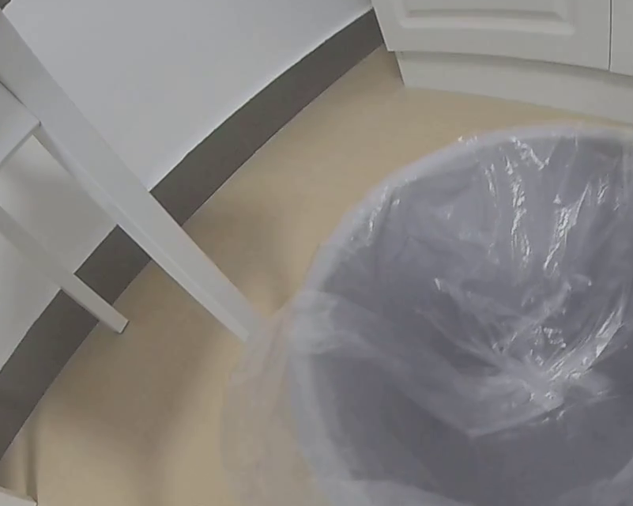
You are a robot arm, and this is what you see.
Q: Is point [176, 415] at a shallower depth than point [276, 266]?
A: Yes.
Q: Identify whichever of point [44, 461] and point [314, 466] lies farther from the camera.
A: Point [44, 461].
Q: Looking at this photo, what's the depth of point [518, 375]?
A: About 23.0 centimetres.
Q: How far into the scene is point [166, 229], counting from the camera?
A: About 31.0 centimetres.
